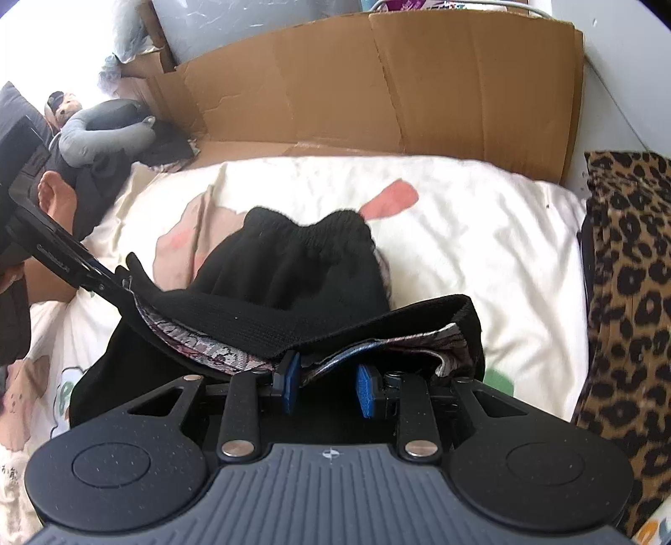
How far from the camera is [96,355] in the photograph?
296 mm

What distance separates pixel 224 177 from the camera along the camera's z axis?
0.461 m

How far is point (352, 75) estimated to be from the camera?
347 millimetres

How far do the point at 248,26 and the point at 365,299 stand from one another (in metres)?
0.527

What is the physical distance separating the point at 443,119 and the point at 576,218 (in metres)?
0.196

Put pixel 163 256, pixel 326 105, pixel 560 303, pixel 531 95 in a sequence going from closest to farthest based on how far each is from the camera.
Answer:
pixel 560 303 < pixel 531 95 < pixel 163 256 < pixel 326 105

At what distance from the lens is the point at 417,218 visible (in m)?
0.304

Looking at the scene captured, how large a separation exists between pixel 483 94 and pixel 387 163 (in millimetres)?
155

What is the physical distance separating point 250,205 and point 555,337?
14.66 inches

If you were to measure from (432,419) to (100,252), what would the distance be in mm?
560

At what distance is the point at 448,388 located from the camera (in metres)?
0.085

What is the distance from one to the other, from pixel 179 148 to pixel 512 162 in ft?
2.221

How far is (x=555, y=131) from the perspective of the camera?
246mm

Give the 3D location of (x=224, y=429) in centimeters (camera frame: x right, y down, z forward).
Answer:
(-2.4, 3.2, 6.1)

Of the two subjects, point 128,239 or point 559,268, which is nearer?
point 559,268

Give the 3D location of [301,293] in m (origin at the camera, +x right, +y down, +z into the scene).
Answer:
(-0.024, 0.007, 0.243)

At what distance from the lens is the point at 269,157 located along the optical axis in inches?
20.23

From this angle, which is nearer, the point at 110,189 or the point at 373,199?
the point at 373,199

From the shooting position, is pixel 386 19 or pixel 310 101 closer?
pixel 386 19

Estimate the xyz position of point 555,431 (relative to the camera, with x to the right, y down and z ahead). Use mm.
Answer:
(52, 34, 53)

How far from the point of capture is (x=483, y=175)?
301 millimetres

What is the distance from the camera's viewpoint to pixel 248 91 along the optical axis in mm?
482

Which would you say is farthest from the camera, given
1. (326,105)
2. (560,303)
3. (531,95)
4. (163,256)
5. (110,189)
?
(110,189)
